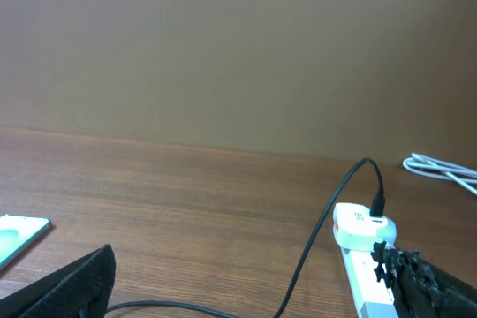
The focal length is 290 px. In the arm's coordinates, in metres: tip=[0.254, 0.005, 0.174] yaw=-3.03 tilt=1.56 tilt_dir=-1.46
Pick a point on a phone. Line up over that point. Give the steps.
Phone: pixel (3, 238)
Where the gripper would land: below the picture
Gap right in the picture ≈ -0.277 m
Gap up in the picture ≈ 0.187 m
Picture right, in the arm's axes = (cos(yaw), sin(yaw)) = (cos(-3.03), sin(-3.03)) = (-0.994, -0.111)
Picture up, in the arm's axes = (-sin(yaw), cos(yaw)) = (0.111, -0.994)
Move = gap right * picture right + gap up * picture up = -0.277 * (-0.994, -0.111) + 0.187 * (0.111, -0.994) = (0.296, -0.155) m
New position = tip + move = (0.254, 0.005) + (0.296, -0.155) = (0.550, -0.150) m
Distance to move = sqrt(0.296^2 + (-0.155)^2) = 0.334 m
Already lined up (within 0.02 m)? 0.334 >= 0.02, so no
